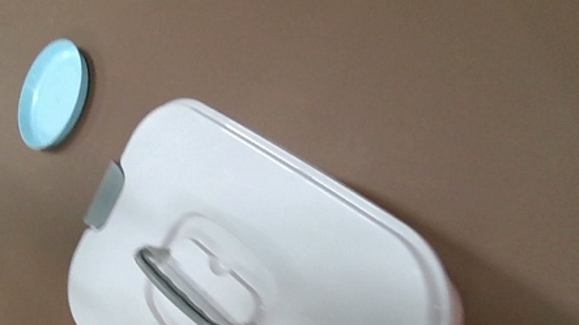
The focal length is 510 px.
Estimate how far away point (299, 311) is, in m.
0.335
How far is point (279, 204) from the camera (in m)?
0.358
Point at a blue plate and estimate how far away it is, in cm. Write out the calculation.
Pixel: (52, 97)
Edges: (36, 148), (71, 42)
Size in the image = √((71 - 36)² + (148 - 42)²) = 112 px
True size ≈ 18.4 cm
Distance = focal length · true size / size in the image = 510 · 18.4 / 112 = 83.8 cm
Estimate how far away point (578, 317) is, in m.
0.373
